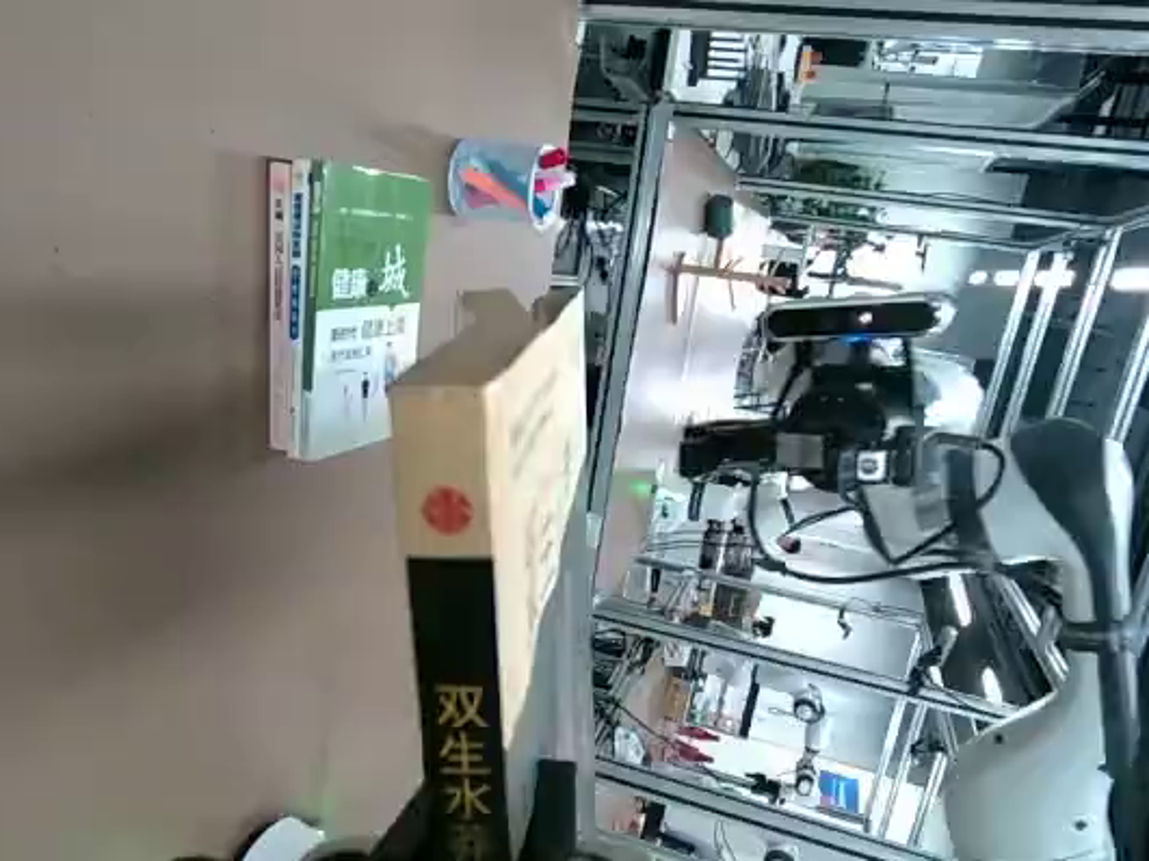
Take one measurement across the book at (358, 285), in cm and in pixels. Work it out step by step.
Physical size ≈ 23.5 cm
Edge pixels: (350, 449), (364, 168)
Size in pixels = √((364 - 350)² + (449 - 168)²) = 281 px
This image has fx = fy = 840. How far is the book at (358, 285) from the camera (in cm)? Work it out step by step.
Depth = focal length × physical size / size in pixels = 840 × 23.5 / 281 = 70.2 cm
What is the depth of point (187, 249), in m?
0.58
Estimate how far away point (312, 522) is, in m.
0.81
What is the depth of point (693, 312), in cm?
252.9
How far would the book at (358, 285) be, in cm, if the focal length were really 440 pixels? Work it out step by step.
Depth = focal length × physical size / size in pixels = 440 × 23.5 / 281 = 36.8 cm
